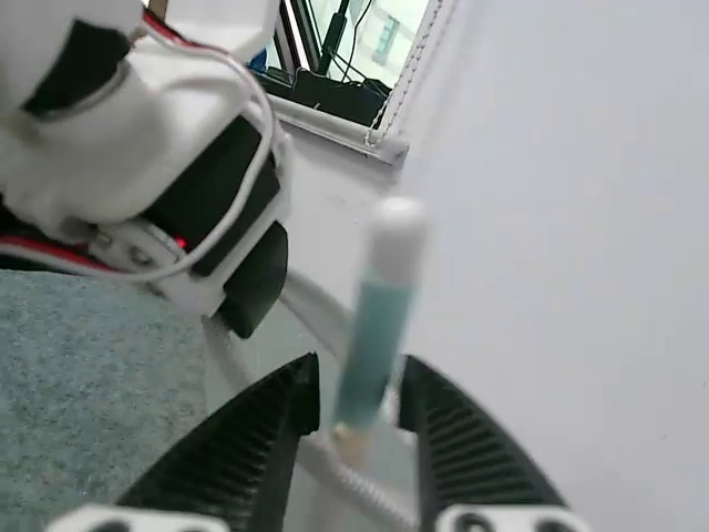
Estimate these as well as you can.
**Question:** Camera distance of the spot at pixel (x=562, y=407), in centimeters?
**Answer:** 45

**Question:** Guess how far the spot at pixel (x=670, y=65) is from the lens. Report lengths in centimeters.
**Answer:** 42

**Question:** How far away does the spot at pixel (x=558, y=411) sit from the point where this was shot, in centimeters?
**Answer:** 45

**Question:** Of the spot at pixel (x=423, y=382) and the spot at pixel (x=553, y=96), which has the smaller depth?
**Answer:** spot at pixel (x=423, y=382)

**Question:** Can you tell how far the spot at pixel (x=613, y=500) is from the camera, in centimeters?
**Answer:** 41

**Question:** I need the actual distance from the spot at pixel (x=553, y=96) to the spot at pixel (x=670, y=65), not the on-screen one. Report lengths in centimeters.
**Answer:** 10

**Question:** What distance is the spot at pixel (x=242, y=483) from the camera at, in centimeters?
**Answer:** 8

